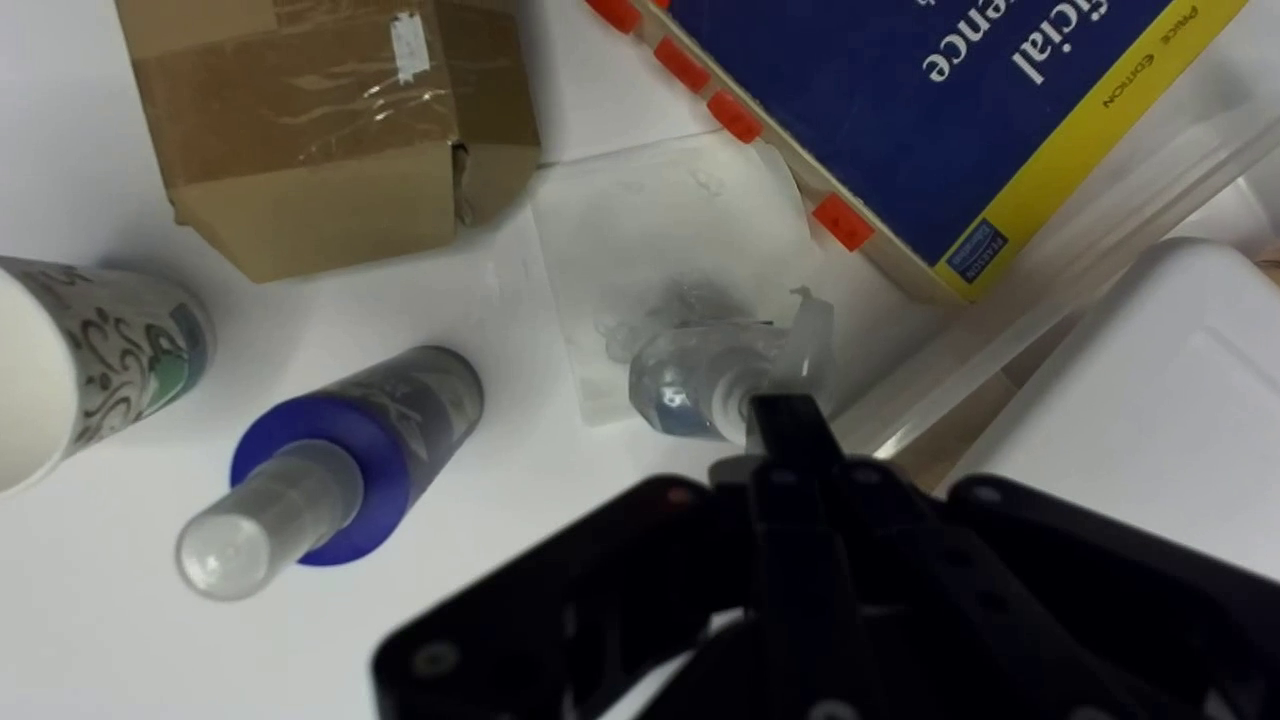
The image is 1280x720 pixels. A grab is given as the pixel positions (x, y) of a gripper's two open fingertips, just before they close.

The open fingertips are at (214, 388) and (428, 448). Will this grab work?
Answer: No

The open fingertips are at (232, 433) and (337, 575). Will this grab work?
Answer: Yes

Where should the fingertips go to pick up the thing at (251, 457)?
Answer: [[223, 437], [356, 566]]

